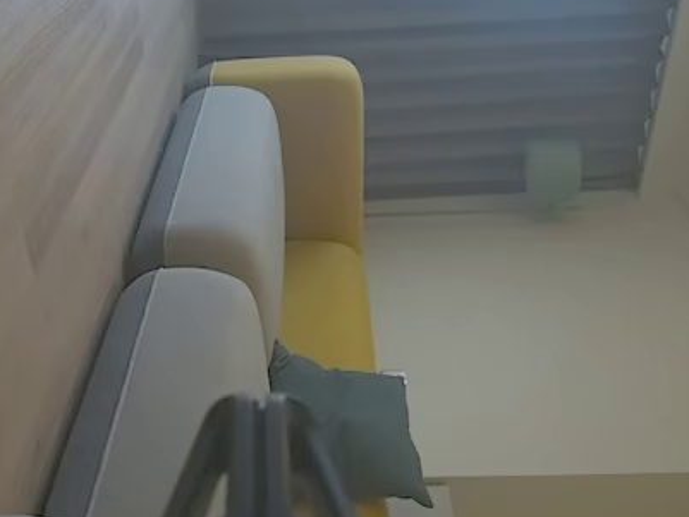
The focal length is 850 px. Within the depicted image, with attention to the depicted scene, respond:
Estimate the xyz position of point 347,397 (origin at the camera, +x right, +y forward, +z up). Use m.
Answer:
(0.005, 2.138, -0.356)

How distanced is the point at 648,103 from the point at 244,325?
8.334ft

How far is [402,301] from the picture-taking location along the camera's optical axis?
10.753 ft

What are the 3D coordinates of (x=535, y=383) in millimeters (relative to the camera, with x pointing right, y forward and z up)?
(628, 2841, -421)

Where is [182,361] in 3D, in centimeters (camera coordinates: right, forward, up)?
(-30.9, 157.6, -19.6)

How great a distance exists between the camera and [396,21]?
354.4 centimetres

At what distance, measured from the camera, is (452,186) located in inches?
150.91

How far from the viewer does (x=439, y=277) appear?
11.192ft

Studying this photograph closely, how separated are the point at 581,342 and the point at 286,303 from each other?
1086mm

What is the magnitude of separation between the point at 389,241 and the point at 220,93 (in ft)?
3.943

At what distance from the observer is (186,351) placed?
1.596 metres

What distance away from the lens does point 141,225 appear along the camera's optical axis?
2.011 m

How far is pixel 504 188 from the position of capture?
384.0 cm

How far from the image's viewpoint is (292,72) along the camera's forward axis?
2923 millimetres

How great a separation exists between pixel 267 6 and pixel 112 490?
2595 mm

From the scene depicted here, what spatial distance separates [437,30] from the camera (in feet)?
11.682
